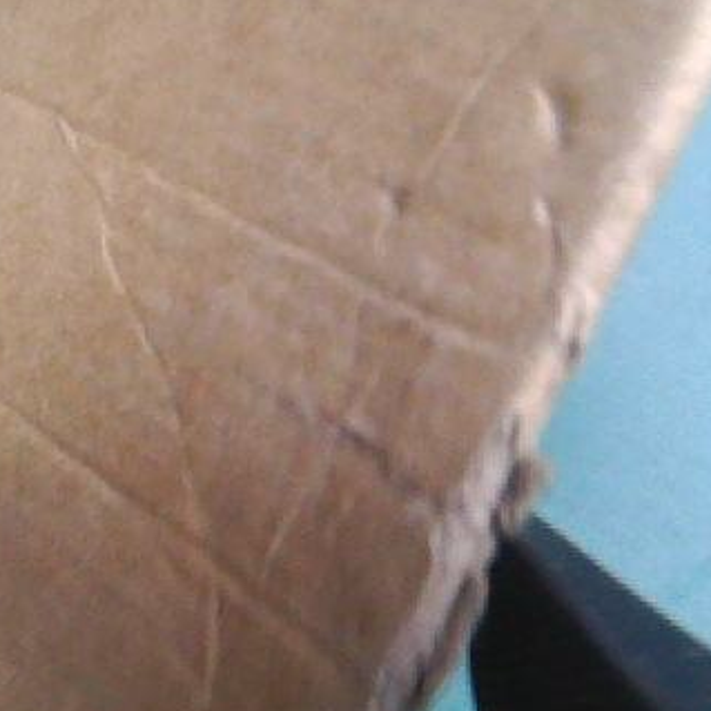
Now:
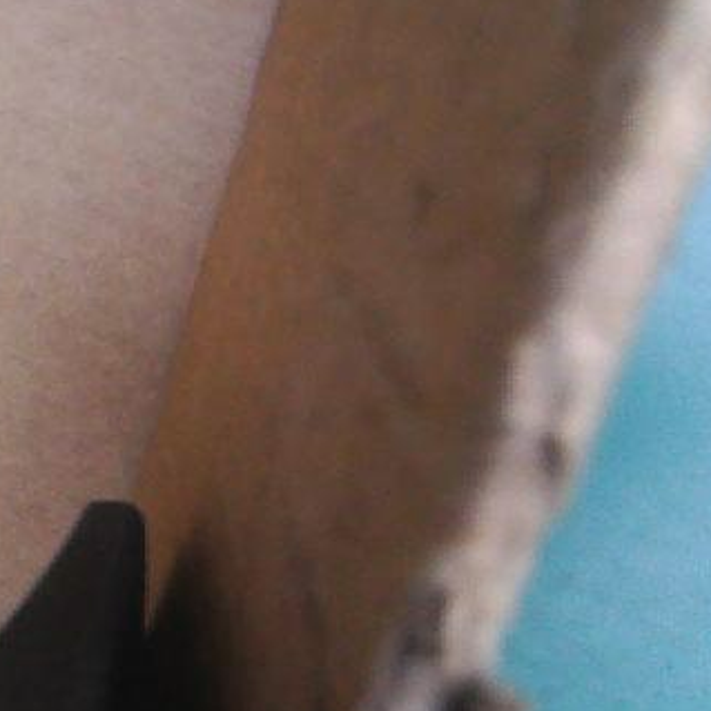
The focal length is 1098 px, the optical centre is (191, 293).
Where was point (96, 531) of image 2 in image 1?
on the gripper
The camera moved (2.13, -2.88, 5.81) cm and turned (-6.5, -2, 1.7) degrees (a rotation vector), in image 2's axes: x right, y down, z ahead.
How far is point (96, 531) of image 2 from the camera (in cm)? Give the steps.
Match in image 1: it moves with the camera, so can't triangulate
Depth ~ 10.8 cm
